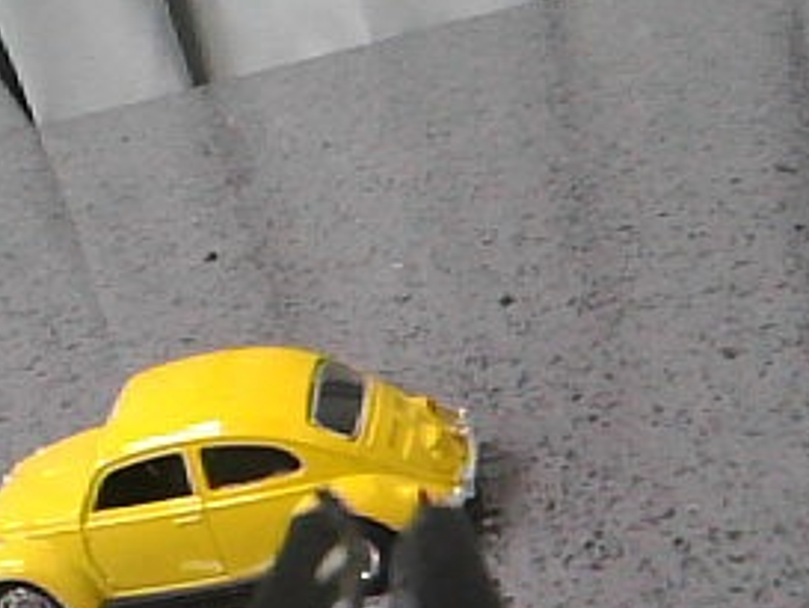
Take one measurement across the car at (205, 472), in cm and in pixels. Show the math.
Real size ≈ 4.6 cm
Edges: (185, 359), (225, 584)
Size in pixels = √((225 - 185)² + (584 - 359)²) = 229 px
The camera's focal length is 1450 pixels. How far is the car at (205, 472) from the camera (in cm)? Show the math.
Distance from the camera = focal length × real size / size in pixels = 1450 × 4.6 / 229 = 29.1 cm
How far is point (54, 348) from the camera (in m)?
0.441
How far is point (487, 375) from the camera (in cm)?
35.1
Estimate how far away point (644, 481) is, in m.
0.294
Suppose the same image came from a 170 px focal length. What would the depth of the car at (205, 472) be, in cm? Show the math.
Distance from the camera = focal length × real size / size in pixels = 170 × 4.6 / 229 = 3.4 cm
